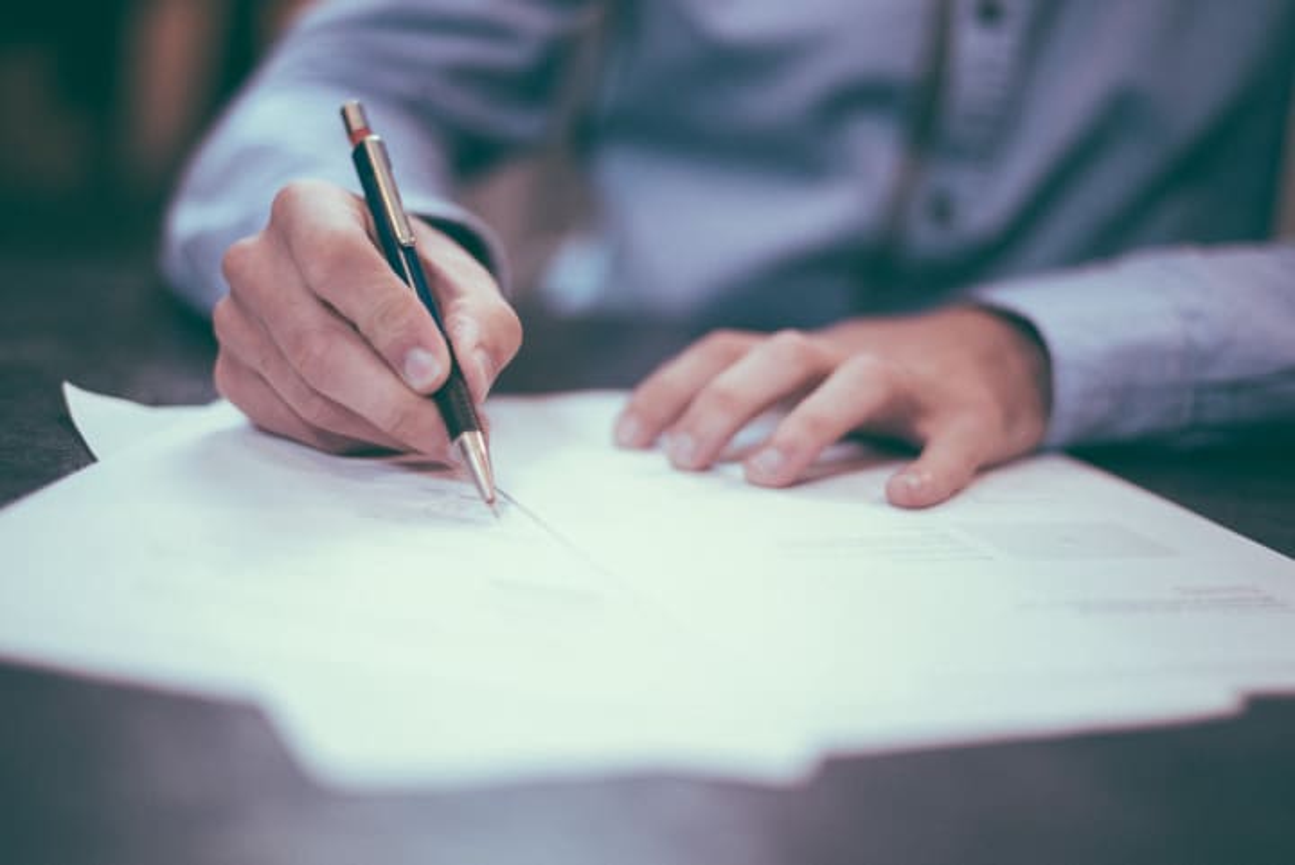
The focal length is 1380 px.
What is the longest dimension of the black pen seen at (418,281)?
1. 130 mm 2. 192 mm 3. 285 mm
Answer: 1
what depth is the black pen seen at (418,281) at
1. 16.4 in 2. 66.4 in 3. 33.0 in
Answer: 1
